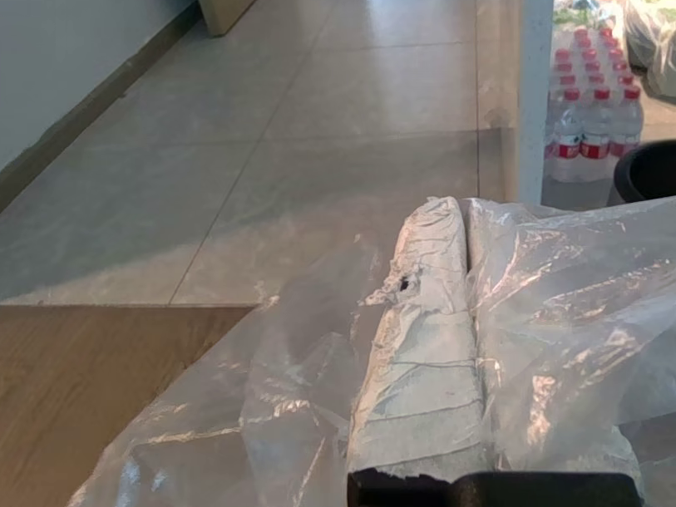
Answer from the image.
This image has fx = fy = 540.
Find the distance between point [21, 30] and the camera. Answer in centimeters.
156.8
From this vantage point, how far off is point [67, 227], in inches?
54.5
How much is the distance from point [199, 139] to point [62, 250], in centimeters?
49.4
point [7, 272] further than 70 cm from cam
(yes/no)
yes
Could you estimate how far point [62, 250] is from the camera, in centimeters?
131.6
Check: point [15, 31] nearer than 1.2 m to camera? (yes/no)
no
